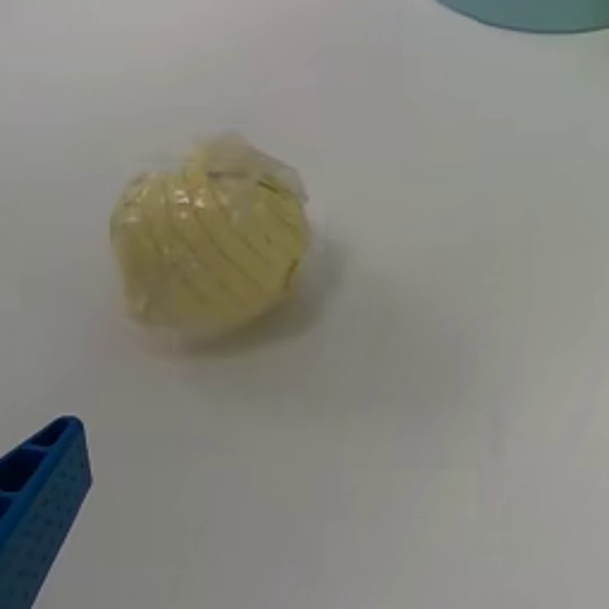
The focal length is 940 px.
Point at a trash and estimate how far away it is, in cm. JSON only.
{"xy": [213, 242], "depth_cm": 31.0}
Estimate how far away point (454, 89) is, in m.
0.431
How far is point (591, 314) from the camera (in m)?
0.347
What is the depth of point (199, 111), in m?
0.422
